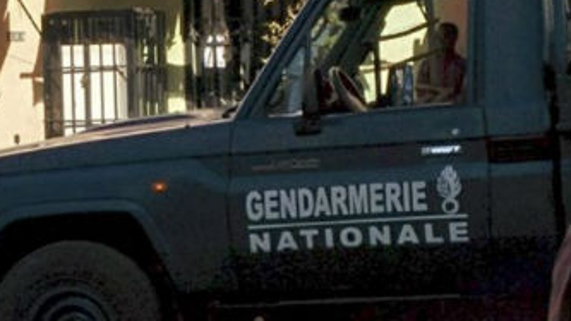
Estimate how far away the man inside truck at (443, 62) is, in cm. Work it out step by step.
Endpoints: (445, 21), (438, 102)
Actual size ≈ 34.7 cm
Size in the image = sqrt((445 - 438)^2 + (102 - 21)^2) = 81 px
Focal length ≈ 1820 px
Distance from the camera = focal length * actual size / size in the image = 1820 * 34.7 / 81 = 779.7 cm
